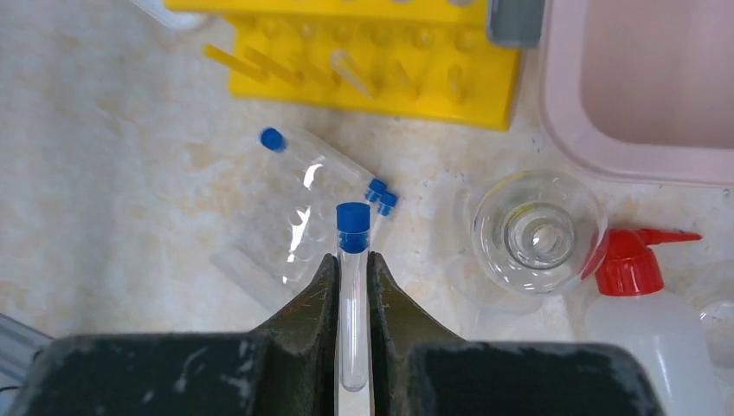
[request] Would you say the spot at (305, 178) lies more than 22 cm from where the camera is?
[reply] yep
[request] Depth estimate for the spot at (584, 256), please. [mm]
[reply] Around 208 mm.
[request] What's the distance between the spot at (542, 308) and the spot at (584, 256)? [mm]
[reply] Approximately 80 mm.
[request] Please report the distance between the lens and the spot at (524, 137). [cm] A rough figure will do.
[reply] Somewhere near 27 cm.
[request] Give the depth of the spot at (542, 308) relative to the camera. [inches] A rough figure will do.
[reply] 11 in.
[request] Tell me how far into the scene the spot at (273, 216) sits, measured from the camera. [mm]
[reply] Its depth is about 331 mm.
